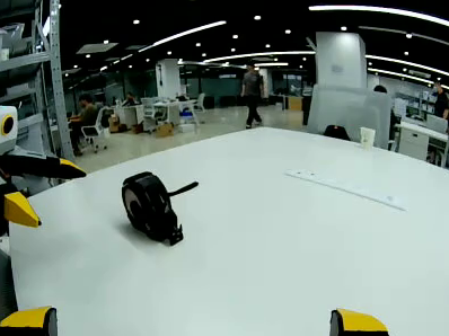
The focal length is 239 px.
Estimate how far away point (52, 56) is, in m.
0.77
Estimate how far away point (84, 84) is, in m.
5.24
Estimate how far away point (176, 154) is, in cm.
74.3
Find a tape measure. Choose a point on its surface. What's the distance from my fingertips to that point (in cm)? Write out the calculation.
Where the fingertips would meet: at (201, 304), depth: about 12.5 cm
Tape measure: at (149, 204), depth: about 31.6 cm
Ahead = object depth - fingertip depth = 31.6 - 12.5 = 19.1 cm
Right of the fingertips: about -6.4 cm
Down from the fingertips: about -4.9 cm
Total distance = sqrt(ahead^2 + right^2 + down^2) = sqrt(19.1^2 + (-6.4)^2 + (-4.9)^2) = 20.7 cm
